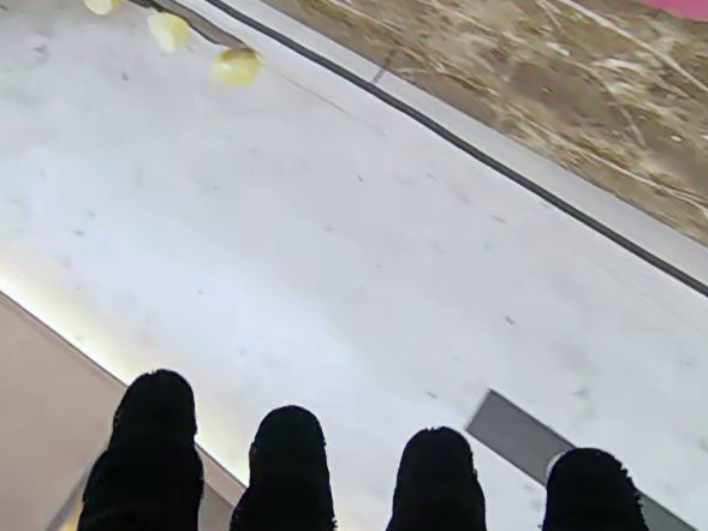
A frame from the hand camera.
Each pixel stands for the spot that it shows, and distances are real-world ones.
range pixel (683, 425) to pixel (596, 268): 125 millimetres
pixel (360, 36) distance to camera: 533 millimetres
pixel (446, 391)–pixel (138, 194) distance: 301 millimetres
